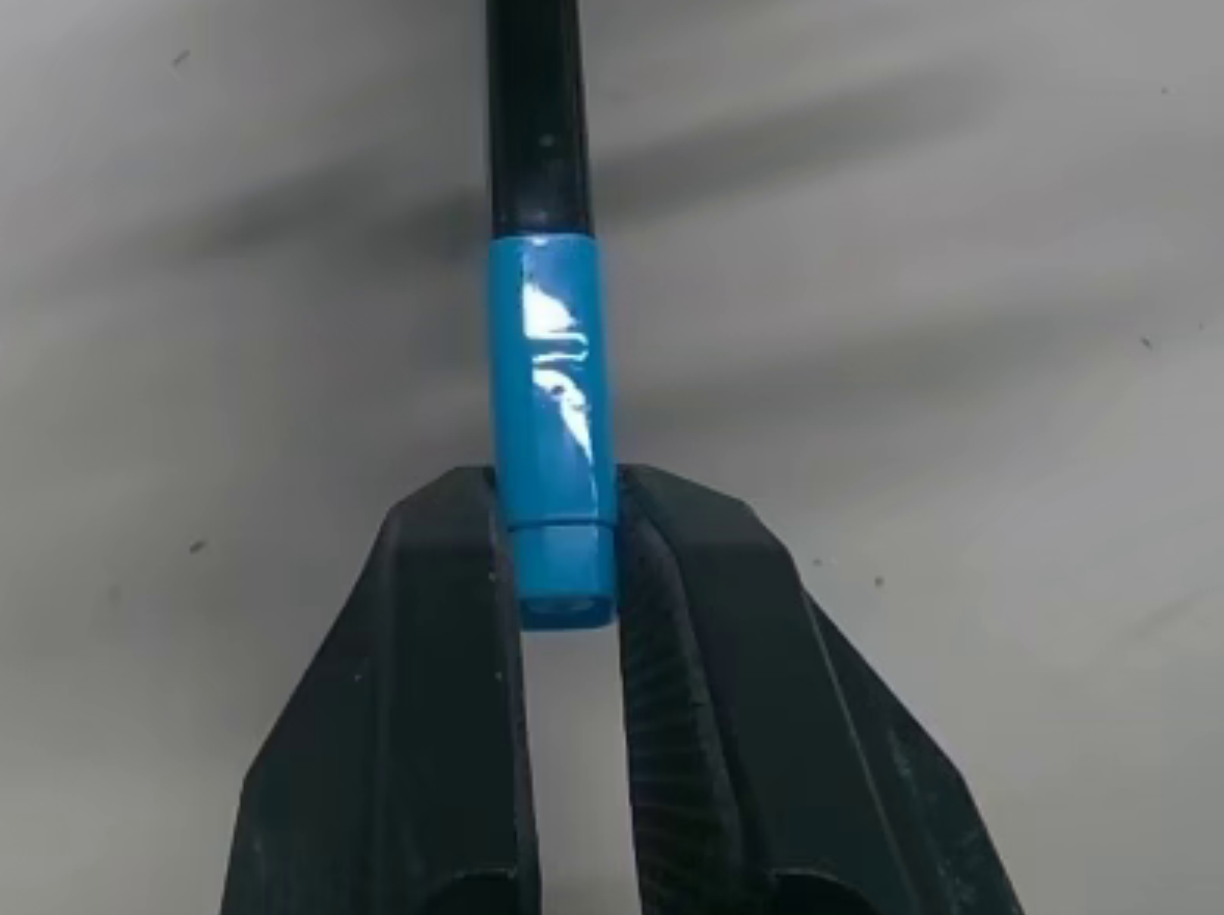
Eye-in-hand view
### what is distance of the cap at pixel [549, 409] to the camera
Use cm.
Around 10.1 cm.

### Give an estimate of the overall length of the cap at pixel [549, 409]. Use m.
Around 0.033 m.

